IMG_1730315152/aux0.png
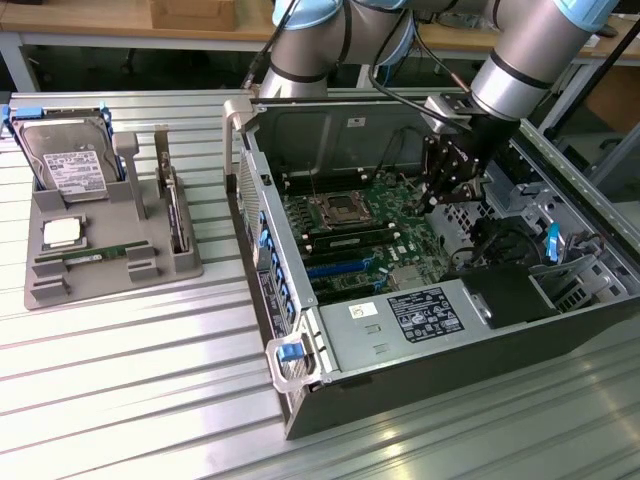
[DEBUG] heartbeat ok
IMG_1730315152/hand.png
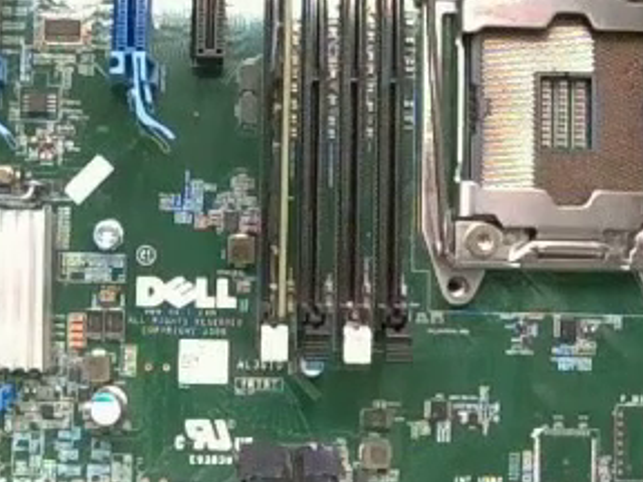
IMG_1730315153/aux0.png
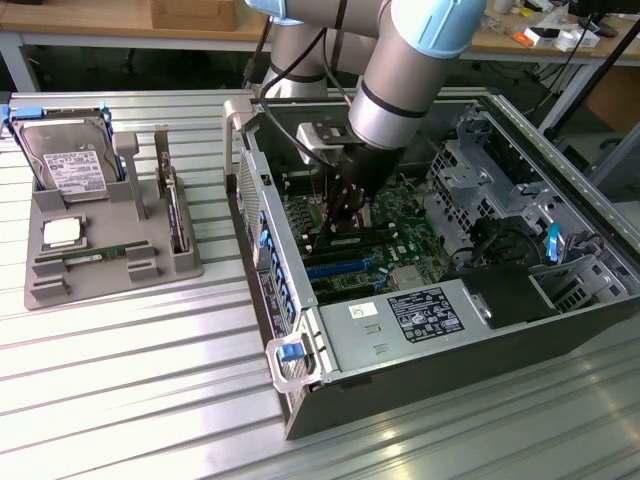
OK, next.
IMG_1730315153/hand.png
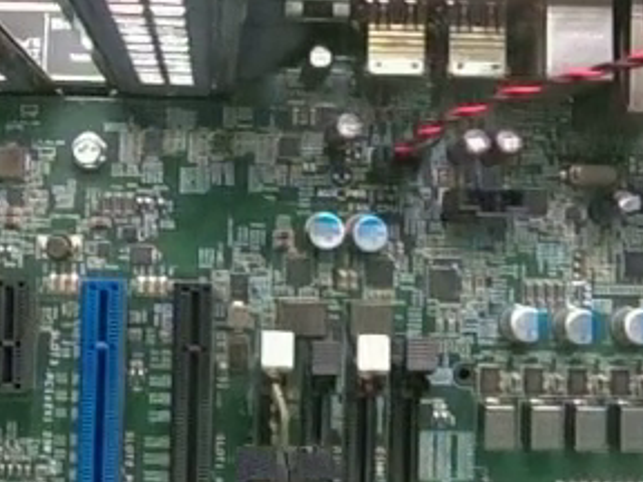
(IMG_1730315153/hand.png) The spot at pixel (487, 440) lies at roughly 8.0 in from the camera.
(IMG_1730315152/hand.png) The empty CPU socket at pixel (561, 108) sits 9.5 in from the camera.
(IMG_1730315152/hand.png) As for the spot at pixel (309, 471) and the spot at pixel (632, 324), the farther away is the spot at pixel (632, 324).
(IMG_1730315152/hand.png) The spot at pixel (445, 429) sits 9.4 in from the camera.
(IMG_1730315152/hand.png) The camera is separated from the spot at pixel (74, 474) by 8.9 in.
